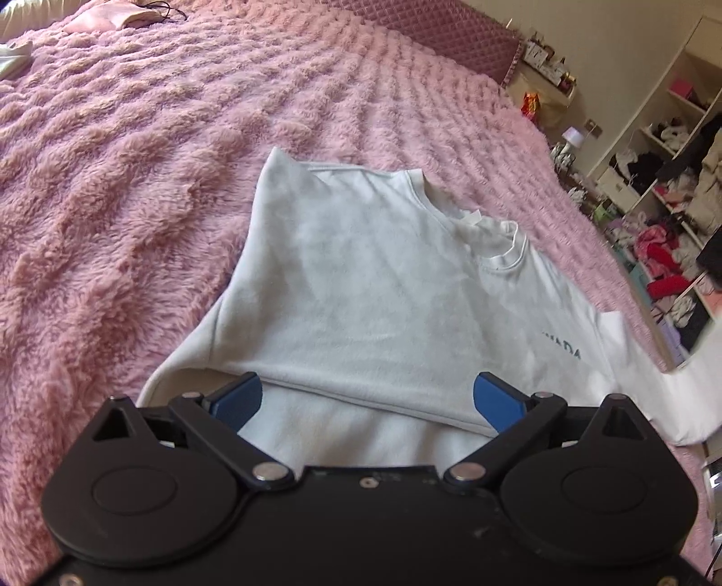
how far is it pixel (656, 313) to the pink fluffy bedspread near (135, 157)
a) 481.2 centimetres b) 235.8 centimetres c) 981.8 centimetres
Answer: b
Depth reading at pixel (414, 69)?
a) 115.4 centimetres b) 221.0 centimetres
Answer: a
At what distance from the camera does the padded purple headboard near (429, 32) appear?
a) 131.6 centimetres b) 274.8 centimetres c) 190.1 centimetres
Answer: a
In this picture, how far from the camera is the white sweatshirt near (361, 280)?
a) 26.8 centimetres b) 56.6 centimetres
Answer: a
